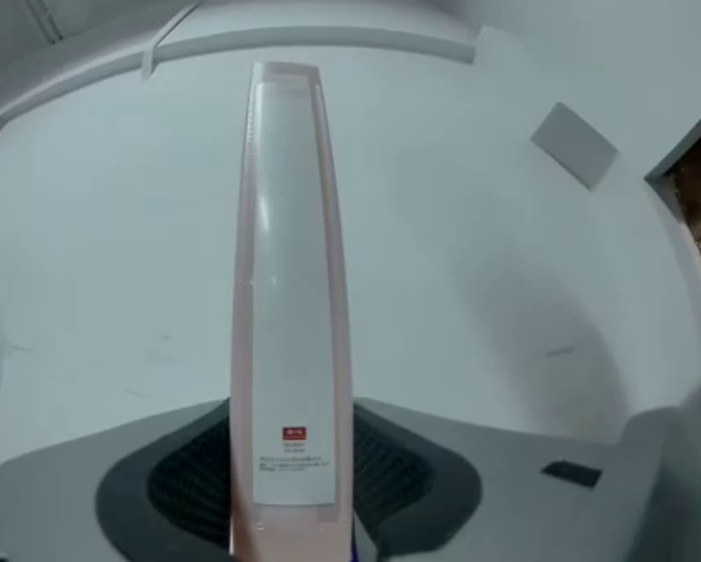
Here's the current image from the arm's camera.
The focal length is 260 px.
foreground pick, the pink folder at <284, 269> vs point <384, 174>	the pink folder at <284, 269>
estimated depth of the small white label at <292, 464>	6.9 cm
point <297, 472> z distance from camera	6.9 cm
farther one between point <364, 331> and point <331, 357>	point <364, 331>
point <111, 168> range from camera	39.7 cm
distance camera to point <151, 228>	36.4 cm
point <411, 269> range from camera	41.9 cm
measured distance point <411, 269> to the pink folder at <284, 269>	35.9 cm
